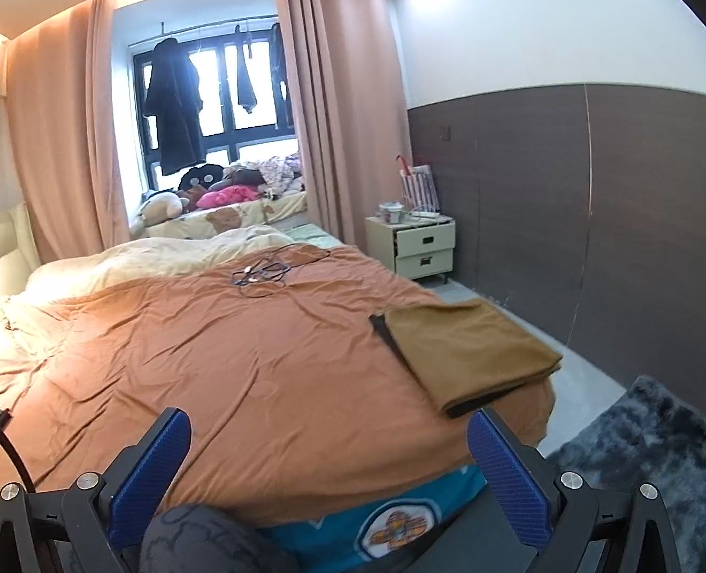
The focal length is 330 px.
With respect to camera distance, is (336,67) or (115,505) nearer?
(115,505)

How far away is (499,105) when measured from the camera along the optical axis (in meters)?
1.430

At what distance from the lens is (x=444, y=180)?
200.7 centimetres

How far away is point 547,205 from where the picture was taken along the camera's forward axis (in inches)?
53.46

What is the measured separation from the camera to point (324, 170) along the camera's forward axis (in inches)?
77.13

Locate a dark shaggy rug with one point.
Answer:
[654,447]

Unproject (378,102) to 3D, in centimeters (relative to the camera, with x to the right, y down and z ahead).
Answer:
(18.9, -121.4, 195.9)

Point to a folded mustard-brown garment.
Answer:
(467, 348)

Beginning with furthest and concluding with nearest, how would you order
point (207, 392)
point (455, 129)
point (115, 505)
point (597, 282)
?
point (455, 129) → point (597, 282) → point (207, 392) → point (115, 505)

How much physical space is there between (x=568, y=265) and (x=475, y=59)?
118.6 cm

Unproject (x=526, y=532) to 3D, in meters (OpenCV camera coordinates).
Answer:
(0.053, 0.069, 0.068)

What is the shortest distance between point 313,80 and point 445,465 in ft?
6.795

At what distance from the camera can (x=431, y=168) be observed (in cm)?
208.3

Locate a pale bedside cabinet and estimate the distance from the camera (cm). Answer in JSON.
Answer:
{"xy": [422, 246], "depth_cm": 189.5}

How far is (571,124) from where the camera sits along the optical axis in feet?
3.582

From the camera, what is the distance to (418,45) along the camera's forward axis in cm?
178.5

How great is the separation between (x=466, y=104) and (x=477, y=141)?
236mm

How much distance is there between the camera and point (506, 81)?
1.322 metres

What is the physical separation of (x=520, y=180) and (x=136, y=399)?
1.742 meters

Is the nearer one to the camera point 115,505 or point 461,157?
point 115,505
